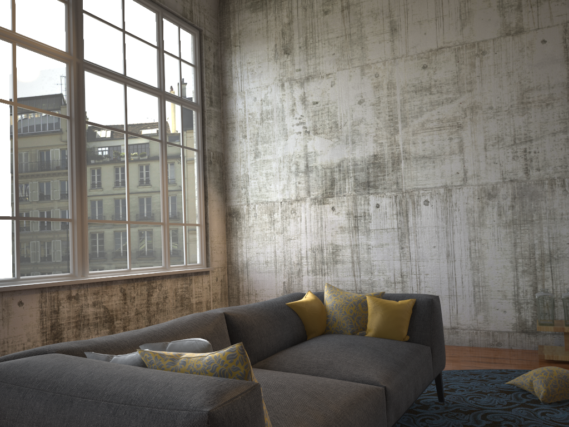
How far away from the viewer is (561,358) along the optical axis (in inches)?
186

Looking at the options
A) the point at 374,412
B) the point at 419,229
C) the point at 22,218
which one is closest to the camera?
the point at 374,412

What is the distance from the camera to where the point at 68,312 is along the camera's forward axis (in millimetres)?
4779

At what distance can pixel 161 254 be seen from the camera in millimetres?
6111

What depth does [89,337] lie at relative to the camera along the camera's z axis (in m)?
4.99

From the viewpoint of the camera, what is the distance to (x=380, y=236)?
618 cm

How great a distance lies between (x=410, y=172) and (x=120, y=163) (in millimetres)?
3427

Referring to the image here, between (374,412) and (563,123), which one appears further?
(563,123)

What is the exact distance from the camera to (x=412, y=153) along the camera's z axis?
19.7 ft

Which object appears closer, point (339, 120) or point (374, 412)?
point (374, 412)

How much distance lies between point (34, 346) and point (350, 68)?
4.84 meters

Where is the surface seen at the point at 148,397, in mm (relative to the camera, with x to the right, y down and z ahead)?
(-391, 483, 1418)

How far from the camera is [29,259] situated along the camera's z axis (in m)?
4.52

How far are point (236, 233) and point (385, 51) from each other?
318 cm

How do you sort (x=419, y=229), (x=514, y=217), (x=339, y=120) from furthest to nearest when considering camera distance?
1. (x=339, y=120)
2. (x=419, y=229)
3. (x=514, y=217)

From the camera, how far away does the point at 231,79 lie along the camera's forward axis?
7.25 m

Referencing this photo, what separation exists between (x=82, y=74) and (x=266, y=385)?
4.21 m

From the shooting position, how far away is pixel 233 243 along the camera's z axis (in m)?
7.19

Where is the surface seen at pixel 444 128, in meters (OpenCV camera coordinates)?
(1.90, -1.20, 5.85)

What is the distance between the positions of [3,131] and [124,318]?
2248mm

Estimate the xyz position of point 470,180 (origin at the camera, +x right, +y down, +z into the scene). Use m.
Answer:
(2.16, -0.57, 5.70)

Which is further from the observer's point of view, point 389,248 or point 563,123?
point 389,248

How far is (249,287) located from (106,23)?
149 inches
